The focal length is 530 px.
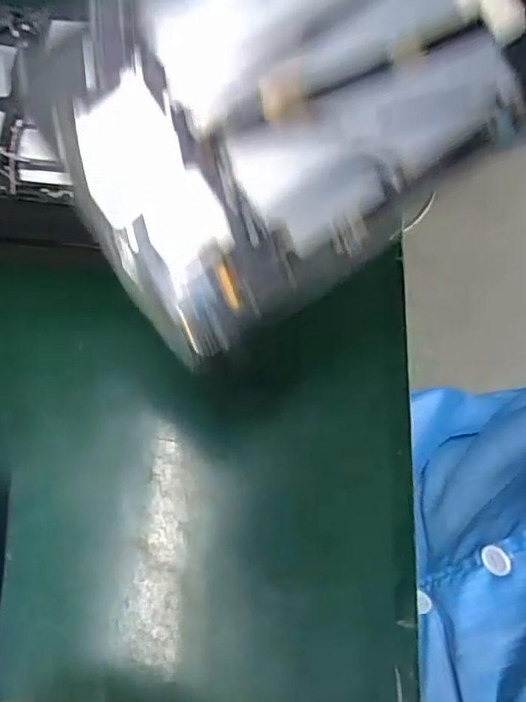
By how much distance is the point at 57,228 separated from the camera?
0.364 metres

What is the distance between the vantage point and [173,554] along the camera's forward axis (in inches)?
12.71

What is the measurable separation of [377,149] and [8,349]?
0.269m

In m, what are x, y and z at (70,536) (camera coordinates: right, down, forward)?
(-0.131, 0.130, 0.325)

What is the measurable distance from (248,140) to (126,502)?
22.4 cm

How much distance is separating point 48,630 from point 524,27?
405mm

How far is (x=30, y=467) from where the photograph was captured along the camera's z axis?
342 mm

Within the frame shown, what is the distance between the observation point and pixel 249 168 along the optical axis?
269mm

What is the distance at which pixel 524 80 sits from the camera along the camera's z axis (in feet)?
0.976

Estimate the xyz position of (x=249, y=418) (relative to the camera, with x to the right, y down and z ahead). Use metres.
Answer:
(-0.013, 0.056, 0.365)

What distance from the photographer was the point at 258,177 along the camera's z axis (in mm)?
269

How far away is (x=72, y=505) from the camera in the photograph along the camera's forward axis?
334 millimetres

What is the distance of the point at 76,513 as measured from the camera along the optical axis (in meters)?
0.332

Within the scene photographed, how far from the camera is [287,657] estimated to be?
30.9 cm

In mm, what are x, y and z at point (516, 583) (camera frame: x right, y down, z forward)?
(154, 152, 321)

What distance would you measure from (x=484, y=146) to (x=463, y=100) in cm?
2.2
